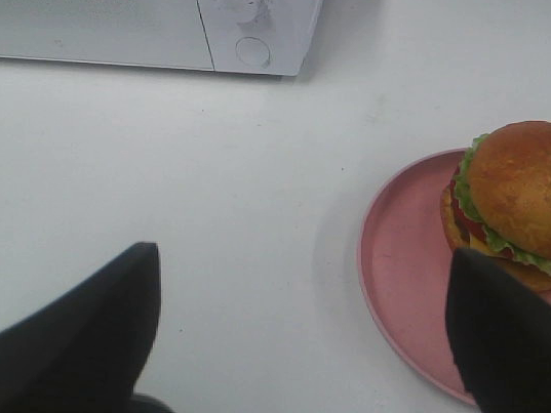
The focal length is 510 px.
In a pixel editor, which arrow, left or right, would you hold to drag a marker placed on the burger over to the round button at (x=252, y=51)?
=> left
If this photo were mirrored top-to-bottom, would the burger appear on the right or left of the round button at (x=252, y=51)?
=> right
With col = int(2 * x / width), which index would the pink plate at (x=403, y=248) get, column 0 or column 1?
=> column 1
